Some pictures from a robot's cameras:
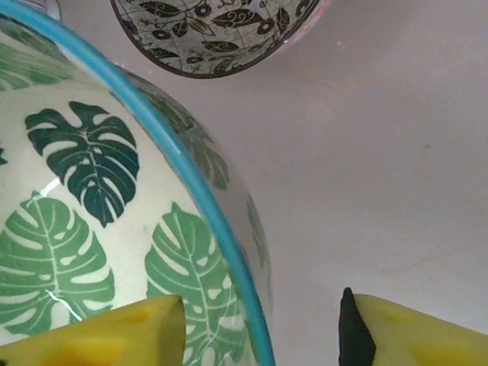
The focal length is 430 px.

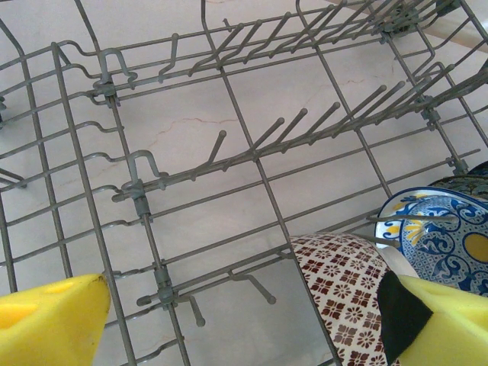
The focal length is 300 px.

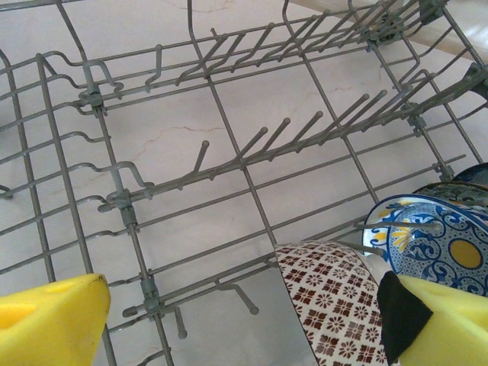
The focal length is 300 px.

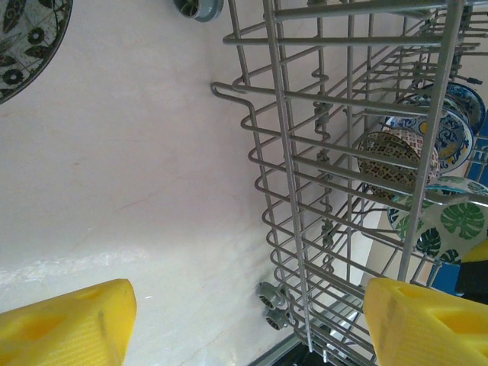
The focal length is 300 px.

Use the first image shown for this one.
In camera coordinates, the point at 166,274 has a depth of 5.0 inches.
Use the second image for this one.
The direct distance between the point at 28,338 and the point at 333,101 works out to 13.6 inches.
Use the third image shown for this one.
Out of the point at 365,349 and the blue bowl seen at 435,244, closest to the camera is the point at 365,349.
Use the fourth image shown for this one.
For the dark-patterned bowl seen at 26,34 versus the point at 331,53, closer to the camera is the dark-patterned bowl seen at 26,34.
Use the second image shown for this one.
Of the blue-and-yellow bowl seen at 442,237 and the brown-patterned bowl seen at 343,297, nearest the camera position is the brown-patterned bowl.
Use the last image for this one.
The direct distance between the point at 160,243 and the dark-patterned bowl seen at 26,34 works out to 6.6 inches.
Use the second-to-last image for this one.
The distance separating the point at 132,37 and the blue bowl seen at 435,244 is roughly 15.0 inches.
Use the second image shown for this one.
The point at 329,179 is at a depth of 12.4 inches.
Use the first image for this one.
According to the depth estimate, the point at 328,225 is 8.4 inches from the camera.
